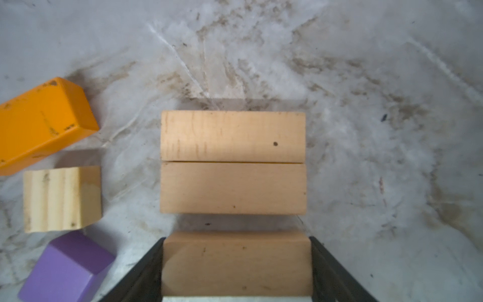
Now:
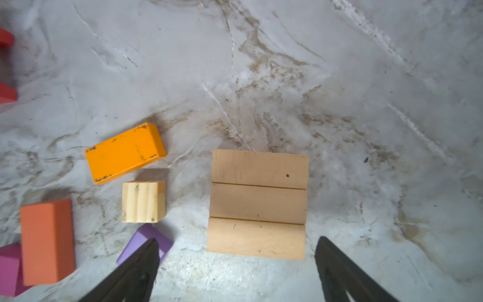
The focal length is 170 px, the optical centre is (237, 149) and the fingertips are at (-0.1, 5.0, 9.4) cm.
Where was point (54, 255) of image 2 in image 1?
out of view
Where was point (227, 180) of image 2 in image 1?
[185, 157]
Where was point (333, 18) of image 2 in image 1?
out of view
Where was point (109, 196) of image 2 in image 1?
[17, 195]
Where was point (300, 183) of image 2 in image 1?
[295, 154]
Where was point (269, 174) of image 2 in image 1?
[248, 142]
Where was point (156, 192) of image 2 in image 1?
[77, 182]
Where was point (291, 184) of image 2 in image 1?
[282, 157]
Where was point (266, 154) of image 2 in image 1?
[242, 114]
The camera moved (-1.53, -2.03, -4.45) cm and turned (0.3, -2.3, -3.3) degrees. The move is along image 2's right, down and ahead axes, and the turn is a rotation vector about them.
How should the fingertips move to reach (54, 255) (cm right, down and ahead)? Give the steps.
Match in image 1: out of view, so can't triangulate
Depth ≈ 13.6 cm
Right of the camera ≈ -14.7 cm
Down from the camera ≈ 8.0 cm
Offset = (right, down, depth) − fingertips = (-14.7, 8.0, 13.6) − (-0.1, 5.0, 9.4) = (-14.6, 3.0, 4.2) cm
Is that point where the fingertips would close? no
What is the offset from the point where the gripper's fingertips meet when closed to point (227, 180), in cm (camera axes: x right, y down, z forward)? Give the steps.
Match in image 1: (185, 157)
Lens distortion: small
With the camera's turn undone = (185, 157) rotated by (-0.3, 2.3, 3.3) degrees = (192, 155)
Parallax in x = 192 − 227 = -35 px
Pixels from centre = 192 − 237 = -45 px
Depth = (focal length × move right − pixels from centre × move ahead) ÷ parallax = (170 × (-1.53) − (-45) × (-4.45)) ÷ (-35) = (-260.1 − 200.25) ÷ (-35) = -460.35 ÷ (-35) = 13.2 cm
Right of the camera ≈ -0.8 cm
Down from the camera ≈ 2.2 cm
Offset = (right, down, depth) − fingertips = (-0.8, 2.2, 13.2) − (-0.1, 5.0, 9.4) = (-0.7, -2.8, 3.8) cm
Is that point where the fingertips would close? no
